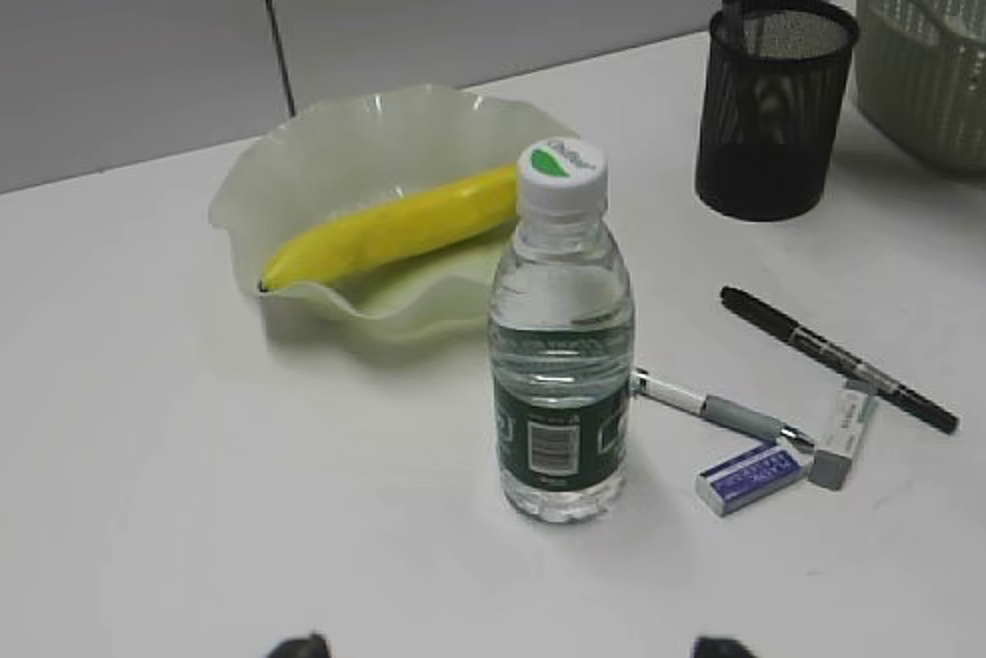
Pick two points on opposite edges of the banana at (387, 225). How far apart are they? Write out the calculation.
Physical size ≈ 3.2 cm
Edge pixels: (381, 204), (398, 259)
Apparent size = √((398 − 381)² + (259 − 204)²) = 58 px
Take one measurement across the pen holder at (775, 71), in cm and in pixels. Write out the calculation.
Physical size ≈ 7.3 cm
Edge pixels: (705, 102), (838, 115)
Apparent size = √((838 − 705)² + (115 − 102)²) = 134 px
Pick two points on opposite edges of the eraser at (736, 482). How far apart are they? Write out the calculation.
Physical size ≈ 4.9 cm
Edge pixels: (702, 499), (796, 454)
Apparent size = √((796 − 702)² + (499 − 454)²) = 104 px
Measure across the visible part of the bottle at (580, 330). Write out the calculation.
Physical size ≈ 5.5 cm
Edge pixels: (491, 330), (633, 330)
Apparent size = 633 − 491 = 142 px
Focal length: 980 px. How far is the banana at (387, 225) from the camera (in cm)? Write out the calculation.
Distance from the camera = focal length × physical size ÷ apparent size = 980 × 3.2 ÷ 58 = 54.1 cm
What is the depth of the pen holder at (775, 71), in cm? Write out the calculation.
Distance from the camera = focal length × physical size ÷ apparent size = 980 × 7.3 ÷ 134 = 53.4 cm
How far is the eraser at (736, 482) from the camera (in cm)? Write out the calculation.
Distance from the camera = focal length × physical size ÷ apparent size = 980 × 4.9 ÷ 104 = 46.2 cm
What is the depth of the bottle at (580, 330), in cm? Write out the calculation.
Distance from the camera = focal length × physical size ÷ apparent size = 980 × 5.5 ÷ 142 = 38.0 cm
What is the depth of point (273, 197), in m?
0.577
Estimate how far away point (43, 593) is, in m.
0.438
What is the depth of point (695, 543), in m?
0.436
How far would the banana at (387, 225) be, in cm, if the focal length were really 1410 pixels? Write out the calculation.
Distance from the camera = focal length × physical size ÷ apparent size = 1410 × 3.2 ÷ 58 = 77.8 cm
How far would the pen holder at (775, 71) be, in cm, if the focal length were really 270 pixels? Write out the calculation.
Distance from the camera = focal length × physical size ÷ apparent size = 270 × 7.3 ÷ 134 = 14.7 cm
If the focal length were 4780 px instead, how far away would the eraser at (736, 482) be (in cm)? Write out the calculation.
Distance from the camera = focal length × physical size ÷ apparent size = 4780 × 4.9 ÷ 104 = 225.2 cm
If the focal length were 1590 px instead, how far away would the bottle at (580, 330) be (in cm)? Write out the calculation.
Distance from the camera = focal length × physical size ÷ apparent size = 1590 × 5.5 ÷ 142 = 61.6 cm
